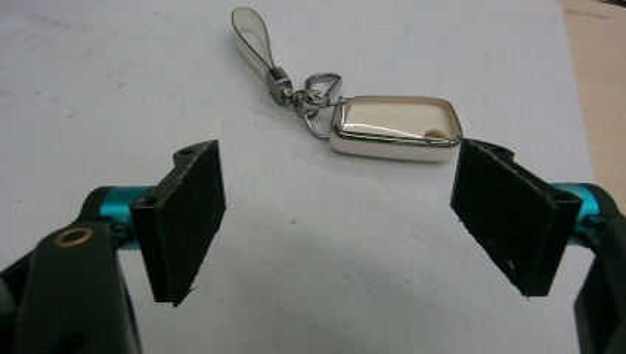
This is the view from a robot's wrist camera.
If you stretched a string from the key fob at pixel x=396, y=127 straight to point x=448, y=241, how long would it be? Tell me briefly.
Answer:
~2.4 inches
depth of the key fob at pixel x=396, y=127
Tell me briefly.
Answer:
6.5 inches, roughly.
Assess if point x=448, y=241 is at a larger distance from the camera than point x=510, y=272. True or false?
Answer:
True.
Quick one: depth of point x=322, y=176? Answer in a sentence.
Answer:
Its depth is about 6.3 inches.
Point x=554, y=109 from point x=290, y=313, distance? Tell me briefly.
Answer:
8.1 inches
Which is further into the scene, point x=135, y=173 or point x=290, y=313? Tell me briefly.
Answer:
Farther: point x=135, y=173
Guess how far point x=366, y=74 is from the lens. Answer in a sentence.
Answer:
That's 8.3 inches.
